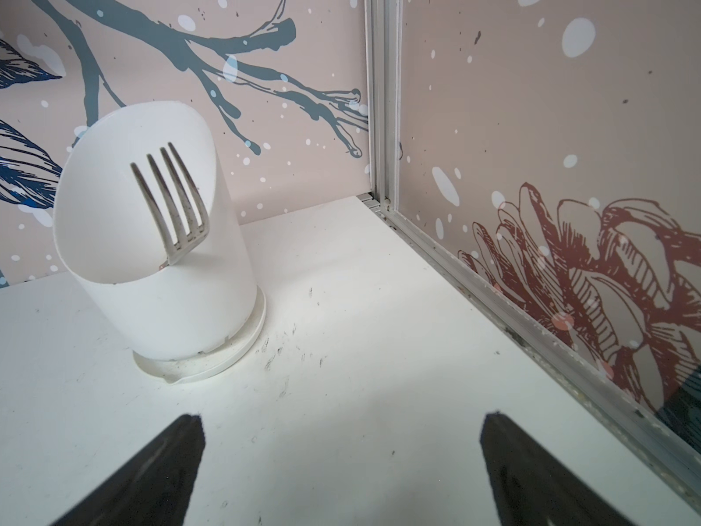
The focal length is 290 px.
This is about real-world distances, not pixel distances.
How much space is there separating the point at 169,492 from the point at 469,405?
192 mm

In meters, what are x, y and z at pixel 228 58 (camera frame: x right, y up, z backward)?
(-0.172, 0.268, -0.404)

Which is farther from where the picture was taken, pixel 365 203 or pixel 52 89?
pixel 365 203

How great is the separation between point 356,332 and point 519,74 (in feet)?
0.890

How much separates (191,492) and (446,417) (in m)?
0.169

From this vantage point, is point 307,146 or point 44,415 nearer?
point 44,415

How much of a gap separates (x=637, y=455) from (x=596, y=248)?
0.149m

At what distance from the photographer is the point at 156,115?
0.769 ft

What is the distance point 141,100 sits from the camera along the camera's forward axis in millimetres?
388

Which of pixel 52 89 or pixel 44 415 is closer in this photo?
pixel 44 415

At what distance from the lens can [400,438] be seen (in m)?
0.199

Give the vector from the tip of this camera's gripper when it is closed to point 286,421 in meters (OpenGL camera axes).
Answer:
(-0.043, -0.056, -0.115)

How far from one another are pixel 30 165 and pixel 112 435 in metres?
0.377

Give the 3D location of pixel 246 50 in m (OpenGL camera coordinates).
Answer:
(-0.148, 0.281, -0.409)

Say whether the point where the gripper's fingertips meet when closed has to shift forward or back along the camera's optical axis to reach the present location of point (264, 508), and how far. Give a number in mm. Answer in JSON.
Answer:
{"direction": "forward", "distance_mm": 76}

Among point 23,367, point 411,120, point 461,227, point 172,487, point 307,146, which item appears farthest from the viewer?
point 307,146

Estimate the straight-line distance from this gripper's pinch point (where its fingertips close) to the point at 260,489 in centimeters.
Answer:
12.7

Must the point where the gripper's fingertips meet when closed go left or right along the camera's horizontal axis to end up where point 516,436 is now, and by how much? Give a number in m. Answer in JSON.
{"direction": "right", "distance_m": 0.051}

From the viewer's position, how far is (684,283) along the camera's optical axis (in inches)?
8.56

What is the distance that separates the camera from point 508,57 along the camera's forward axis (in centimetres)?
28.7

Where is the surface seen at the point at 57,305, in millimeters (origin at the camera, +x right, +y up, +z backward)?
(-338, -45, -325)

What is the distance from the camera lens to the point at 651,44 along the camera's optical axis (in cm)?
19.8

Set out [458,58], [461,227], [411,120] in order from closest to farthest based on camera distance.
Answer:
[458,58], [461,227], [411,120]

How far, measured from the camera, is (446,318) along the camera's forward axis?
28.1 cm

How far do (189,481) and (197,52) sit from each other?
0.468 m

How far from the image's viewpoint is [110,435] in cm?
20.6

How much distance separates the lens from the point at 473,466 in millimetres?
185
